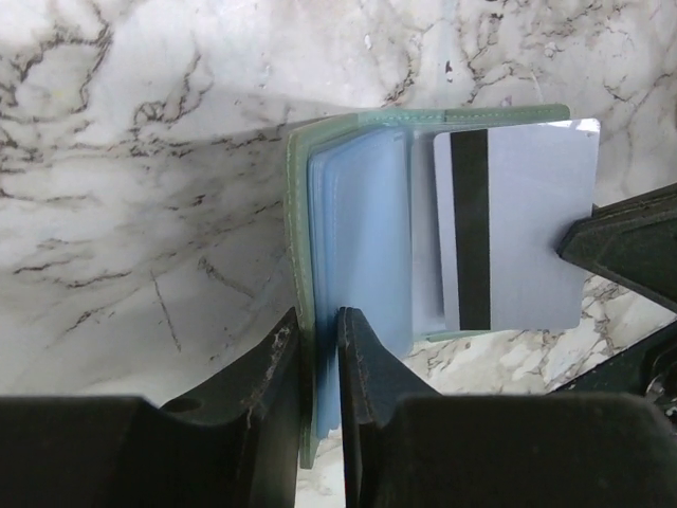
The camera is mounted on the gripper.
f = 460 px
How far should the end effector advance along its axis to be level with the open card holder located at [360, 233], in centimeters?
2.0 centimeters
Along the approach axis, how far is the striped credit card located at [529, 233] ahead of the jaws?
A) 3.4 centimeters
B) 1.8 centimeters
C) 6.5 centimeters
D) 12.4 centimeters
A
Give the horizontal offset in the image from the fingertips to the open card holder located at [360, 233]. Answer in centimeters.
Right: 1.2 centimeters
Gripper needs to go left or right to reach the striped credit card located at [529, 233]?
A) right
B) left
A
